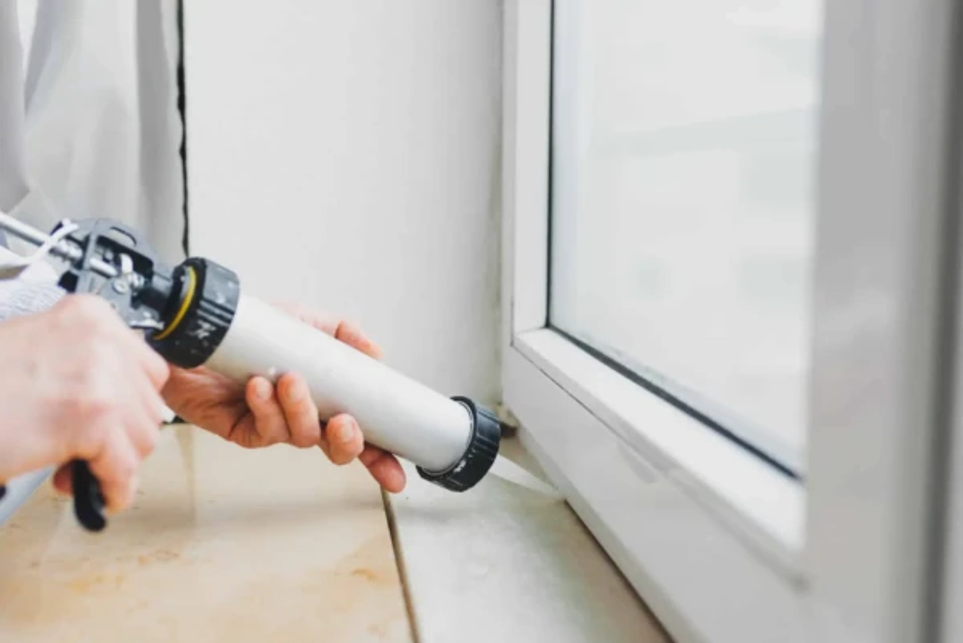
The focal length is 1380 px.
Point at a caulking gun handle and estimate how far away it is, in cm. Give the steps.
Pixel: (87, 497)
Edge pixels: (77, 461), (95, 531)
Size in the image = sqrt((95 - 77)^2 + (531 - 461)^2) = 72 px
Actual size: about 4.4 cm
Depth = focal length * actual size / size in the image = 1380 * 4.4 / 72 = 84.3 cm
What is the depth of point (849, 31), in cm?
74.6
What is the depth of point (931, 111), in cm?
70.5
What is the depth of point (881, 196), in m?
0.727
